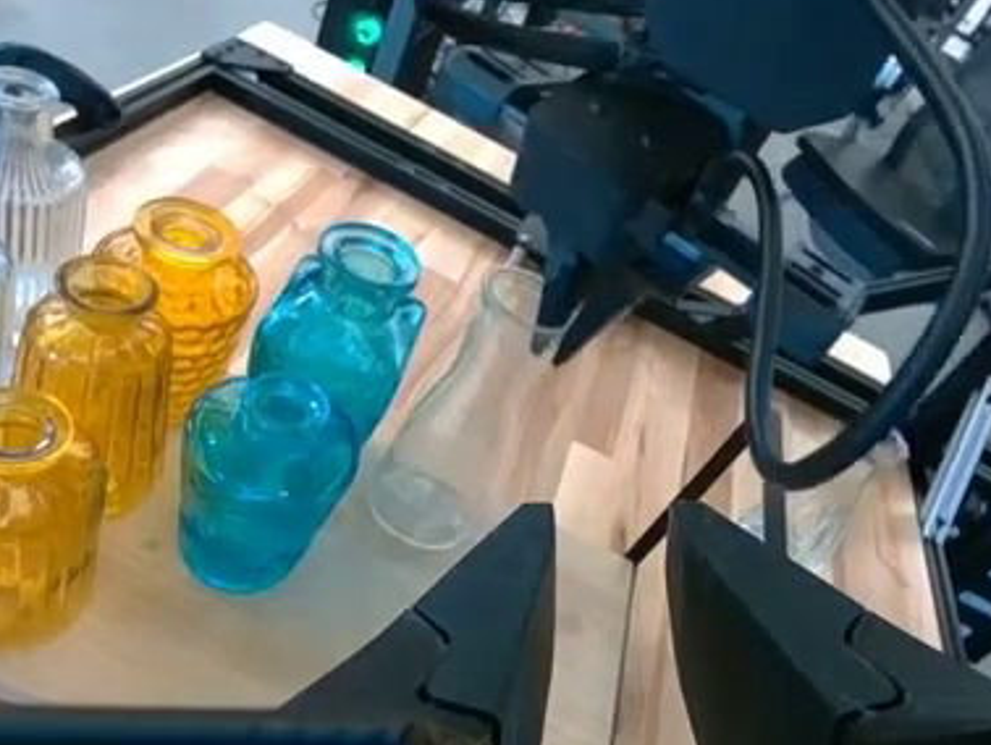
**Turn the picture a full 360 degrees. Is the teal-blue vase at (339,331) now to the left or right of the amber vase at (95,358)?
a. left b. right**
b

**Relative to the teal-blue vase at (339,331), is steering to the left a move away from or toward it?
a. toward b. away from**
a

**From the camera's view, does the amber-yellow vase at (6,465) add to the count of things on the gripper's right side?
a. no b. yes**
a

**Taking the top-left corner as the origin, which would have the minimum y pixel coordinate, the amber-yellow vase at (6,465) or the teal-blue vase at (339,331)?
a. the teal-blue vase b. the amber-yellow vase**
a

